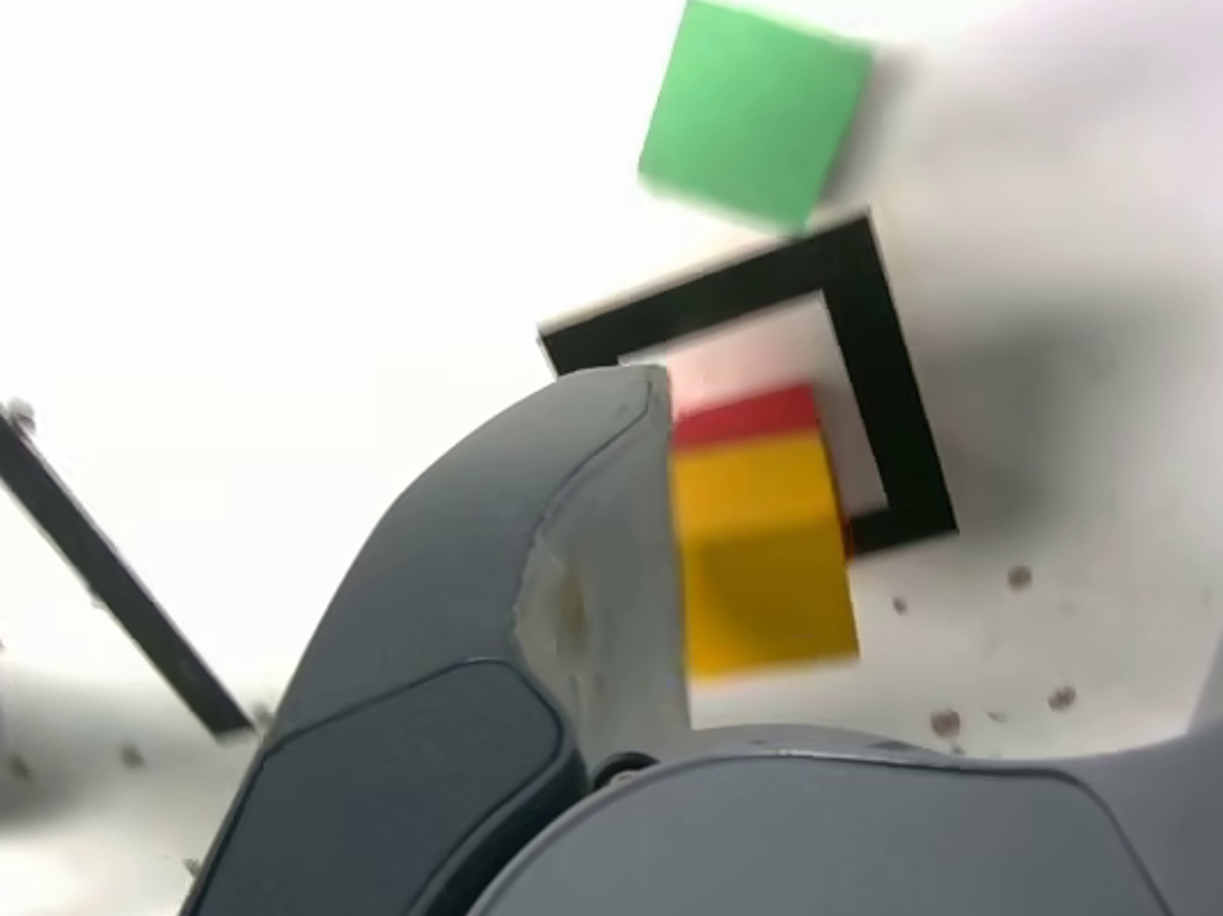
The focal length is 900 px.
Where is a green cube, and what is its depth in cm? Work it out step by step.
Location: (752, 108)
Endpoints: (727, 210), (783, 24)
Size in the image = √((783 − 727)² + (210 − 24)²) = 194 px
Actual size ≈ 3.9 cm
Depth = focal length × actual size / size in the image = 900 × 3.9 / 194 = 18.1 cm
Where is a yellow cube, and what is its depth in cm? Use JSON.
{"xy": [766, 548], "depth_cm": 19.9}
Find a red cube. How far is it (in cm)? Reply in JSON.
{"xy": [743, 415], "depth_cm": 24.8}
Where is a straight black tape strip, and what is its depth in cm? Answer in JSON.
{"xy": [108, 573], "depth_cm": 30.9}
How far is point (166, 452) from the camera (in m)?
0.284
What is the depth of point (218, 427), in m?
0.278
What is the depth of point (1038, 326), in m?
0.246
